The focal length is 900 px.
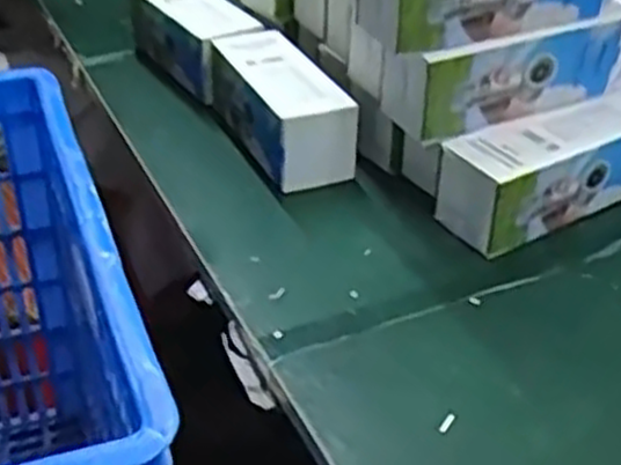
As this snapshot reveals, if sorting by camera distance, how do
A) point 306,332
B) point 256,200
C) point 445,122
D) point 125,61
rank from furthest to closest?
point 125,61
point 256,200
point 445,122
point 306,332

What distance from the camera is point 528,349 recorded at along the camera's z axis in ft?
1.959

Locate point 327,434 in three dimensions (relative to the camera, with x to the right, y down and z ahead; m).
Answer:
(0.010, 0.123, 0.545)

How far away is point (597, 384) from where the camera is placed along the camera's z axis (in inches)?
22.56

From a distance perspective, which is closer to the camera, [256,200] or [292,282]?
[292,282]

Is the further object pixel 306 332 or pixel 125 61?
pixel 125 61

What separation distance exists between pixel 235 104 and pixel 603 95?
0.319 m

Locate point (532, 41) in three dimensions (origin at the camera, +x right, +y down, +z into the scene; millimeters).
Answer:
(168, -145, 686)

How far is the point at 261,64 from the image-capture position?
0.824m

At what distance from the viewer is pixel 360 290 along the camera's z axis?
0.655 meters

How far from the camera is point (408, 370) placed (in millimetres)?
588

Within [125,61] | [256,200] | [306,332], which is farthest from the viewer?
[125,61]

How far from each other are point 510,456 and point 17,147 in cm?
48.4

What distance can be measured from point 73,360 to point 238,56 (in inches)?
13.88

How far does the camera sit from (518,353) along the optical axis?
23.40 inches

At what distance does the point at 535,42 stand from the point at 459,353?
0.829ft

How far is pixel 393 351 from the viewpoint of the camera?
60.6 cm

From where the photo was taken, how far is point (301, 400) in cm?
56.6

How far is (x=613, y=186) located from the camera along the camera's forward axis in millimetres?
734

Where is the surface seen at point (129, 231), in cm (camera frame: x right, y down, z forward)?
(-29.3, -0.1, 144.3)

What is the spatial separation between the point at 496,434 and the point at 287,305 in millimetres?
178

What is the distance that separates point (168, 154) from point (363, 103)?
0.190 m
